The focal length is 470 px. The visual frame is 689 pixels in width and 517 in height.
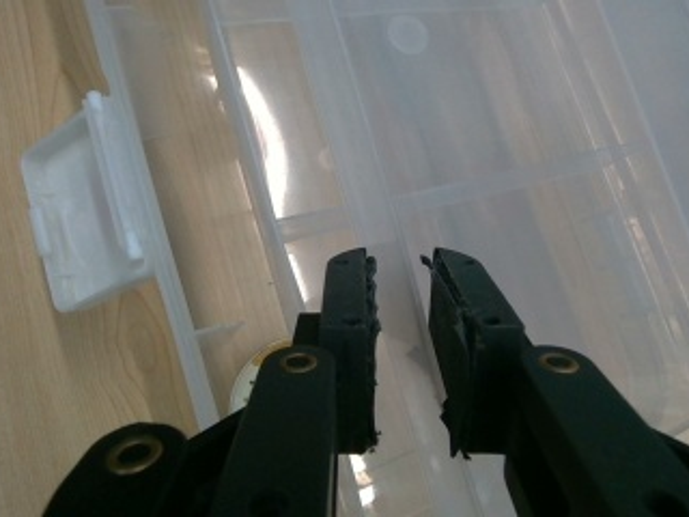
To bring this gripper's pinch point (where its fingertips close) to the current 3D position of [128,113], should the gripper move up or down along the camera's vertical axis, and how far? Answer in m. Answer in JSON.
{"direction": "up", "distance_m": 0.058}

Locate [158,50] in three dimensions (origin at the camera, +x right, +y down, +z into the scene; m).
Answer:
(-0.110, -0.123, 0.278)

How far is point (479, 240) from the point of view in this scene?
19.1 centimetres

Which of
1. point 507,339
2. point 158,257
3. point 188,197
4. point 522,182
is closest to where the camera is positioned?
point 507,339

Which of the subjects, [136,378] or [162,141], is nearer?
[136,378]

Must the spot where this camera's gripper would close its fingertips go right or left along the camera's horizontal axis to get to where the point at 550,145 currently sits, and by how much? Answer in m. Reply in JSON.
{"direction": "right", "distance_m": 0.082}

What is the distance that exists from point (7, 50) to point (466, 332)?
0.293 m

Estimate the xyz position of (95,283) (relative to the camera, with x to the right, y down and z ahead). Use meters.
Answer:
(-0.093, 0.009, 0.177)

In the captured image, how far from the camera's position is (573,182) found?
21.1 centimetres

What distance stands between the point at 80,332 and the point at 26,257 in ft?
0.150

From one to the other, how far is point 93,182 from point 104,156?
2.6cm

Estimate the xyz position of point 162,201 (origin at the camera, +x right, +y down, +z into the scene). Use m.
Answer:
(-0.099, -0.031, 0.257)

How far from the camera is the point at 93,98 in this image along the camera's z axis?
0.540 ft

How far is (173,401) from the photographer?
0.236m

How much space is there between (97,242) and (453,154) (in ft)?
0.478

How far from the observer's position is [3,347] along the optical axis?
222mm

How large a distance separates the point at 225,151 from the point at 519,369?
9.41 inches

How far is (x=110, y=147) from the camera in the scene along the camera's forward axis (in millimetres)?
161

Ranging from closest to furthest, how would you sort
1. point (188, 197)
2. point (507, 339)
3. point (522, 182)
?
1. point (507, 339)
2. point (522, 182)
3. point (188, 197)

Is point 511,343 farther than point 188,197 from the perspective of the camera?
No

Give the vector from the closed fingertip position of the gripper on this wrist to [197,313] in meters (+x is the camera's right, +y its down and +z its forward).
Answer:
(-0.090, 0.023, 0.138)

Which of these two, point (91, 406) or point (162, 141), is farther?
point (162, 141)

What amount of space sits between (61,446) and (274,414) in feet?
0.687

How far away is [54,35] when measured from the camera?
0.264 meters

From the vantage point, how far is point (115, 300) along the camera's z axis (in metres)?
0.240

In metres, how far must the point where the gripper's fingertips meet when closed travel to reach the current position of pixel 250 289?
0.162

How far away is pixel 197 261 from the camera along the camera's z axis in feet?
0.840
